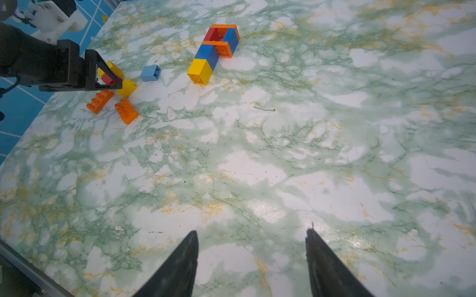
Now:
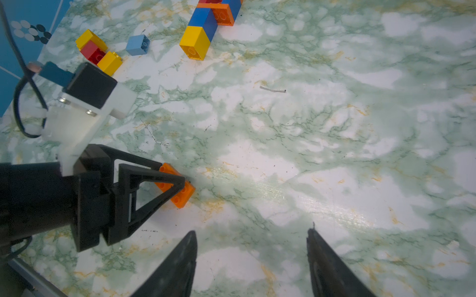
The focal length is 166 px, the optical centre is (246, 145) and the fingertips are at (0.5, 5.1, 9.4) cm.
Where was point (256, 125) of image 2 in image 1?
[251, 138]
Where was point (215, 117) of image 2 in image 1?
[216, 132]
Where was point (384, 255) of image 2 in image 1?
[358, 244]
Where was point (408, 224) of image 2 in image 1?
[376, 216]
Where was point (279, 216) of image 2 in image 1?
[270, 214]
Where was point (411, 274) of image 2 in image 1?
[381, 259]
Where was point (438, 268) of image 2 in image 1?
[402, 252]
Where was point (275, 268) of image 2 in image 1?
[267, 260]
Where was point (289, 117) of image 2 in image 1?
[278, 131]
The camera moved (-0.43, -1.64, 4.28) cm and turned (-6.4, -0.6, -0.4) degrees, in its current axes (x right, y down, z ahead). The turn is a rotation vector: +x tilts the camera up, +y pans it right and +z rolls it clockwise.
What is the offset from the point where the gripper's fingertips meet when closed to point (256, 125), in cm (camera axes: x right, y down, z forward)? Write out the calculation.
In image 1: (251, 138)
Lens distortion: small
With the camera's turn undone = (251, 138) rotated by (6.4, 0.6, 0.4) degrees = (253, 119)
Shift in y = 119 − 125 = -6 px, too small to triangulate
Estimated depth ≈ 24.7 cm
Right of the camera ≈ 1.5 cm
Down from the camera ≈ -2.8 cm
From the fingertips = (right, down, depth) − fingertips = (1.5, -2.8, 24.7) − (0.5, 5.1, 9.4) = (1.0, -7.9, 15.3) cm
Would the fingertips close on that exact spot? no
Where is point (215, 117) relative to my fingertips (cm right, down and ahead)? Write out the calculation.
In image 1: (216, 132)
Lens distortion: small
With the camera's turn undone = (216, 132) rotated by (6.4, 0.6, 0.4) degrees = (218, 113)
Shift in y = 113 − 117 = -4 px, too small to triangulate
Estimated depth ≈ 26.5 cm
Right of the camera ≈ -5.0 cm
Down from the camera ≈ -4.1 cm
From the fingertips = (right, down, depth) − fingertips = (-5.0, -4.1, 26.5) − (0.5, 5.1, 9.4) = (-5.5, -9.2, 17.1) cm
Would the fingertips close on that exact spot? no
